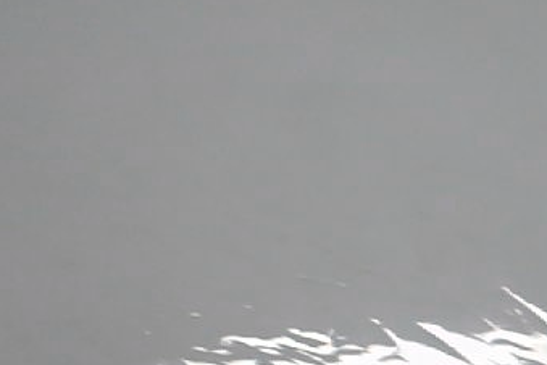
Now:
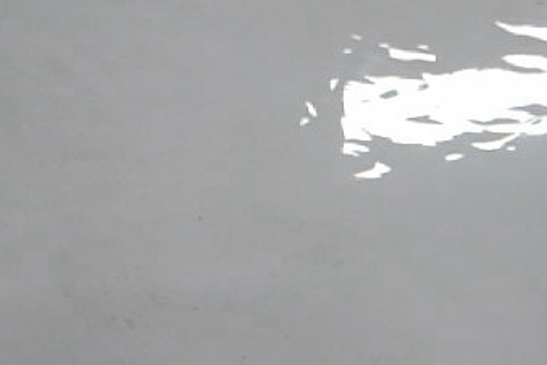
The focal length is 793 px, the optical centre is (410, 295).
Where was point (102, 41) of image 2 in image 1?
out of view
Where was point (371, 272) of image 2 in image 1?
out of view
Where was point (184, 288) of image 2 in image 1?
out of view
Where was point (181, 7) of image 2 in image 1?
out of view
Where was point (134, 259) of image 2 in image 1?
out of view
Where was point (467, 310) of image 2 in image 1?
out of view
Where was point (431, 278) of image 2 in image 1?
out of view
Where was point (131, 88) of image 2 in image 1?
out of view
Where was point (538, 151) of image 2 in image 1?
out of view
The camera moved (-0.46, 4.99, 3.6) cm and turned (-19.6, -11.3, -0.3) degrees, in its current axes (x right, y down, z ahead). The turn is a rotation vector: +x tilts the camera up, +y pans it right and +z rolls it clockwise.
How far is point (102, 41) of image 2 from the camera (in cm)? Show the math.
Same point in image 1: out of view, so can't triangulate
Depth ≈ 20.0 cm
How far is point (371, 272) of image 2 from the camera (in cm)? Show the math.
Same point in image 1: out of view, so can't triangulate
Depth ≈ 18.9 cm
